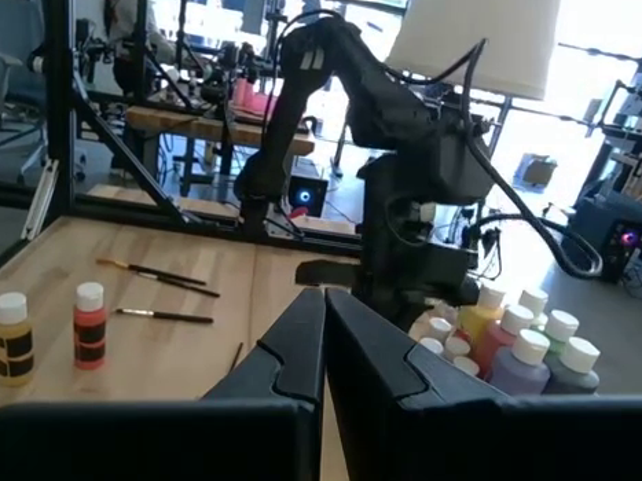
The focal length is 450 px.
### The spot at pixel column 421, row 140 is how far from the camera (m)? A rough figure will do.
It's about 0.41 metres away.

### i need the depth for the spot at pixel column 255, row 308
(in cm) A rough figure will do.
Somewhere near 67 centimetres.

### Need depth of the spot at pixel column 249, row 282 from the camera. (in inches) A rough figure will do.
About 29 inches from the camera.

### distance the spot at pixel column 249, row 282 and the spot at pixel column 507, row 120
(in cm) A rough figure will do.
I'd say 455 centimetres.

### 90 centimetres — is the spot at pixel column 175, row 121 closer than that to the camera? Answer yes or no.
No.

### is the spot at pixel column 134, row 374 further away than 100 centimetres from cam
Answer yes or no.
No.

